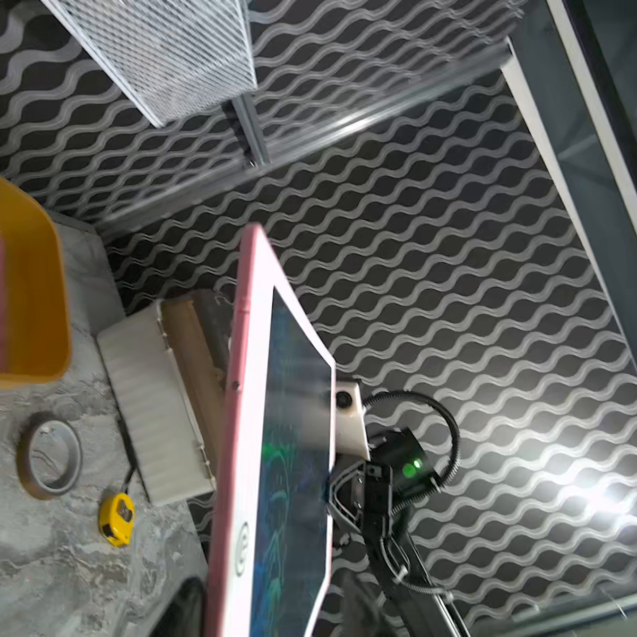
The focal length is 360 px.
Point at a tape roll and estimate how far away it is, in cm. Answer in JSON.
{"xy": [42, 489], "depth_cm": 41.6}
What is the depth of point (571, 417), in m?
0.699
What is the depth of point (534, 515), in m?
0.702
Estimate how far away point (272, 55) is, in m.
0.548
